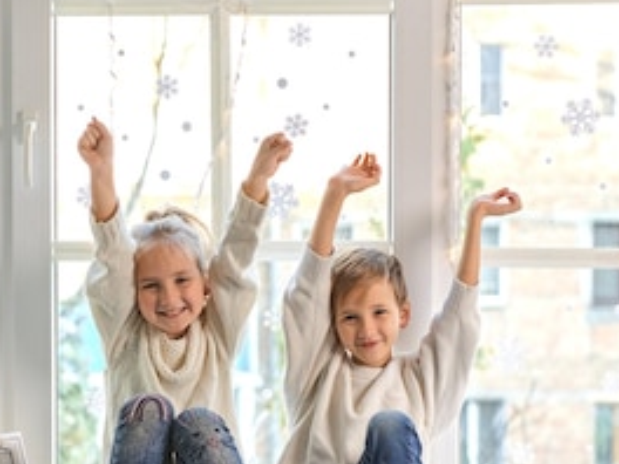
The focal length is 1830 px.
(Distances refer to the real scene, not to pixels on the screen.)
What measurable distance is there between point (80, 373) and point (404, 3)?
837 millimetres

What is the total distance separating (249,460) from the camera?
3113 mm

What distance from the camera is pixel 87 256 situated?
3.11 m

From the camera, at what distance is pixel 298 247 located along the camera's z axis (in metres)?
3.11

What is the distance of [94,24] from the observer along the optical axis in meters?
3.12

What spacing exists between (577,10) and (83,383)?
106 centimetres

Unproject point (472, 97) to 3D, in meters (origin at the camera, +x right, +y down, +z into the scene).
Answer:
(0.28, -0.23, 3.15)

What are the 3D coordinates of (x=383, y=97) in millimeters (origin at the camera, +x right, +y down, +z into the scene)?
(125, -229, 3136)

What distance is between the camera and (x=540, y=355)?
3.15 metres

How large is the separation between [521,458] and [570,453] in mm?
83

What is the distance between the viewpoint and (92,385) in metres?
3.13

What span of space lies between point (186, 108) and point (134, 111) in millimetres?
88

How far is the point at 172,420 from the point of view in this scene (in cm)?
282

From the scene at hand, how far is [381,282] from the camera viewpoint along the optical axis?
9.67 feet

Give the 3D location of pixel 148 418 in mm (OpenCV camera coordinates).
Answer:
(-244, 284, 2777)

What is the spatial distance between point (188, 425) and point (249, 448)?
36 centimetres

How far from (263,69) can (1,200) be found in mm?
501

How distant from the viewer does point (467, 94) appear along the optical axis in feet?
10.3
